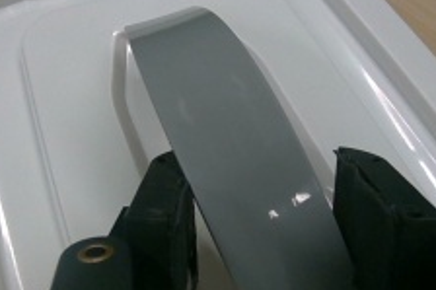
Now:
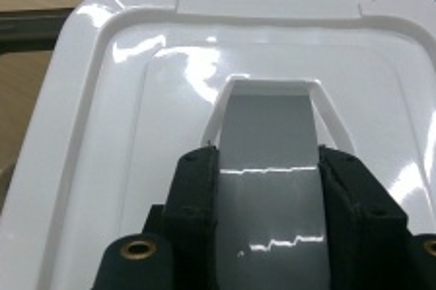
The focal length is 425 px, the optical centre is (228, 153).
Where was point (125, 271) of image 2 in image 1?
on the gripper
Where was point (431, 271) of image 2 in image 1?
on the gripper
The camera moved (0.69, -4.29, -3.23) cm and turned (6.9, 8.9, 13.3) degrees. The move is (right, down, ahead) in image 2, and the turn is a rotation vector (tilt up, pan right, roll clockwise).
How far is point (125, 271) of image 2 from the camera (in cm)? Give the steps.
Same point in image 1: it moves with the camera, so can't triangulate
Estimated depth ≈ 6.6 cm
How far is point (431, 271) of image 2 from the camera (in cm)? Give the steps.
Same point in image 1: it moves with the camera, so can't triangulate
Estimated depth ≈ 6.6 cm
